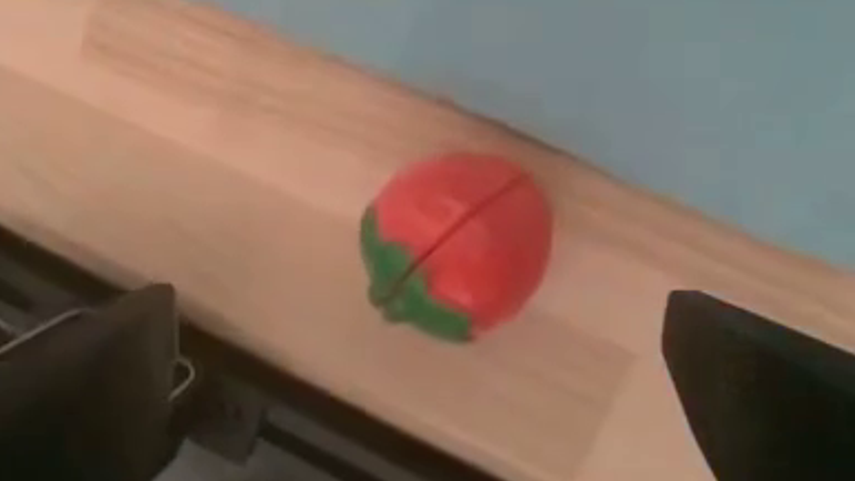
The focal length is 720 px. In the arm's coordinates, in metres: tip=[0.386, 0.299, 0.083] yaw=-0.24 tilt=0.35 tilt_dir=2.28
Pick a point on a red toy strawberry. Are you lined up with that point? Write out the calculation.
Red toy strawberry: pixel (459, 244)
Going straight down, the gripper lands at: (477, 242)
Error right in the picture ≈ -0.003 m
Error up in the picture ≈ -0.001 m
Picture right, in the arm's axes = (cos(yaw), sin(yaw)) = (cos(-0.24), sin(-0.24)) = (0.971, -0.238)
Picture up, in the arm's axes = (-sin(yaw), cos(yaw)) = (0.238, 0.971)
Move = error right * picture right + error up * picture up = -0.003 * (0.971, -0.238) + (-0.001) * (0.238, 0.971) = (-0.003, 0.000) m
Goal = tip + move = (0.386, 0.299) + (-0.003, 0.000) = (0.383, 0.299) m
Length of the move = sqrt((-0.003)^2 + 0.000^2) = 0.003 m
Lined up (within 0.02 m)? 0.003 < 0.02, so yes
